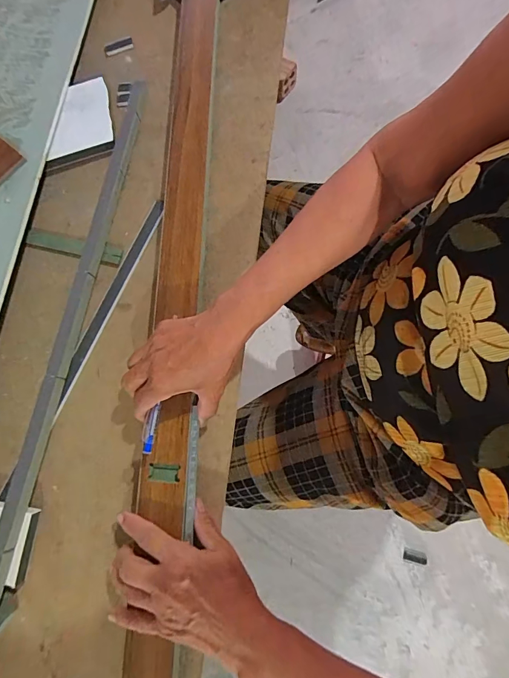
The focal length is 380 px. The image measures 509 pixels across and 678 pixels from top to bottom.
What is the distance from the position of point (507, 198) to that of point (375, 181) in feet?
0.467

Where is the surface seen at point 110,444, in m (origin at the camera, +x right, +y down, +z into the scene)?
(-0.165, 0.116, 0.432)

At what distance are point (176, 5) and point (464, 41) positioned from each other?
3.421ft

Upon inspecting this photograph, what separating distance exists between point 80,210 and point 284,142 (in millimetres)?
802

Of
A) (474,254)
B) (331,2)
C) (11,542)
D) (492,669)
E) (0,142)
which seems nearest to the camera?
(474,254)

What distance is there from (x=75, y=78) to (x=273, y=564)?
0.998m

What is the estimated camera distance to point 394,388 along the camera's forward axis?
0.351 m

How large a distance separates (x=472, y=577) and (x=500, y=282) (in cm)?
90.3

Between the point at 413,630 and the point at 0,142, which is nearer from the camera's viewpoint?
the point at 0,142

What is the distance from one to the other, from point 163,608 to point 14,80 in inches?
25.49

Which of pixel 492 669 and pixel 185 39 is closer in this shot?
pixel 185 39

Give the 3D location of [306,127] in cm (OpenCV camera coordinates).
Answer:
(14.7, -63.0, 110.5)

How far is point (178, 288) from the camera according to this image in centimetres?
42.6

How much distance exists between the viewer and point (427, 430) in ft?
1.126

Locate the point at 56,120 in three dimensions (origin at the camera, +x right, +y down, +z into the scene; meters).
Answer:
(-0.264, -0.293, 0.478)

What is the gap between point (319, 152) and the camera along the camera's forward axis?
1.107 metres

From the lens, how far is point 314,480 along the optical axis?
0.445 m

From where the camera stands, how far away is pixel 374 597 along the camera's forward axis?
0.885m

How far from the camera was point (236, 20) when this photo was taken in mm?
530

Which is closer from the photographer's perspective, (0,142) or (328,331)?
(0,142)

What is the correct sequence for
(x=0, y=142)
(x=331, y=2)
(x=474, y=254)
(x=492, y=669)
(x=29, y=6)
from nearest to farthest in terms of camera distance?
(x=474, y=254) < (x=0, y=142) < (x=29, y=6) < (x=492, y=669) < (x=331, y=2)

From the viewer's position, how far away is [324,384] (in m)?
0.478

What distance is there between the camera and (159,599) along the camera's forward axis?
0.340 meters
